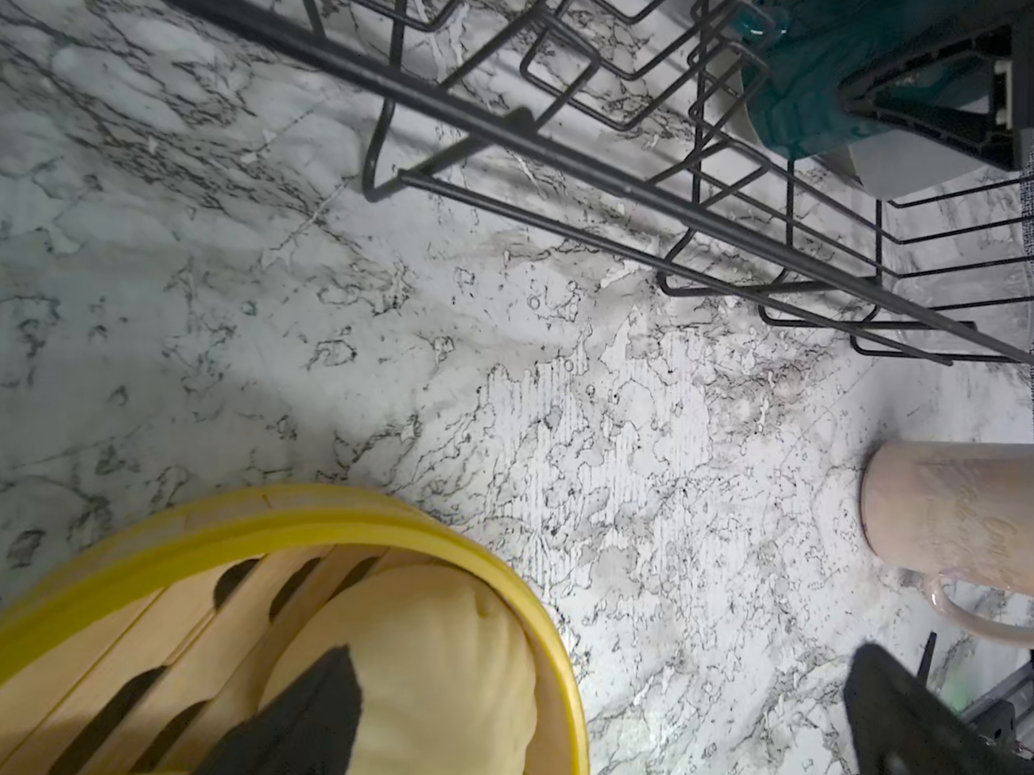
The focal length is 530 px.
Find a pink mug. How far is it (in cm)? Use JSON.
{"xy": [991, 515], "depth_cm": 31.5}
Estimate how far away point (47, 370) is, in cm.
14.4
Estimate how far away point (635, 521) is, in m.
0.262
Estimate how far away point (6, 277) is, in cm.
14.1
